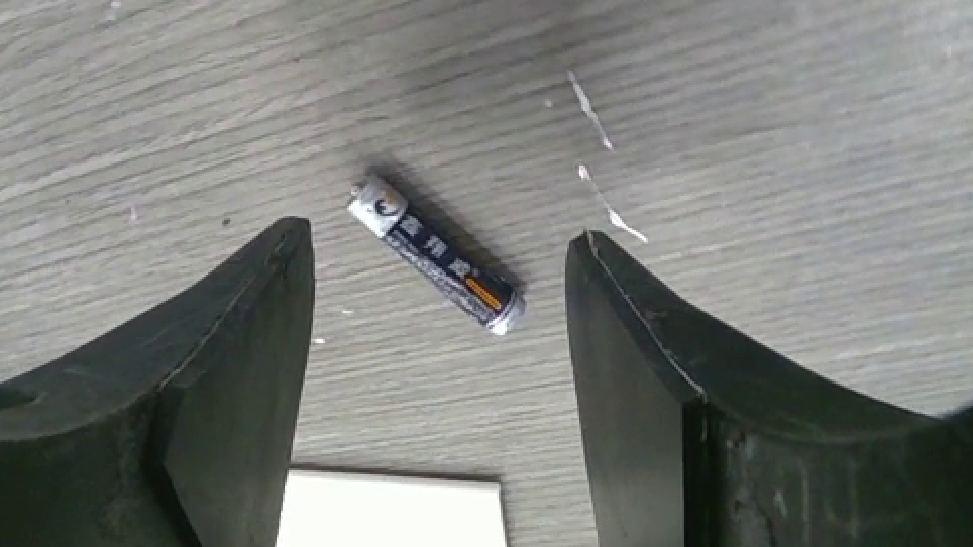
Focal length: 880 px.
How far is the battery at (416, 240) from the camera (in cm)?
18.4
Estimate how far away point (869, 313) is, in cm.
17.2
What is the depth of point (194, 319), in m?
0.099
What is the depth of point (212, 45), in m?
0.176
